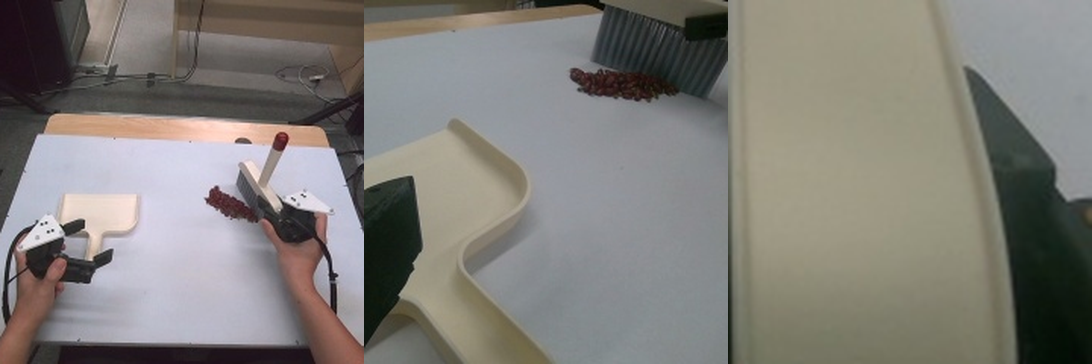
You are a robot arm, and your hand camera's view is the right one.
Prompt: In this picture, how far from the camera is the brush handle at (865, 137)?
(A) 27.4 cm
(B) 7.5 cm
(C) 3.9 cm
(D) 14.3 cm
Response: B

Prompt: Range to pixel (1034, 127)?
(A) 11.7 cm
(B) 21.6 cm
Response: B

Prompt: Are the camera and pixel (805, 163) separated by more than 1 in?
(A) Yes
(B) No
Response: A

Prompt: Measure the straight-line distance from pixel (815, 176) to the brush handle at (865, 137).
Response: 0.7 cm

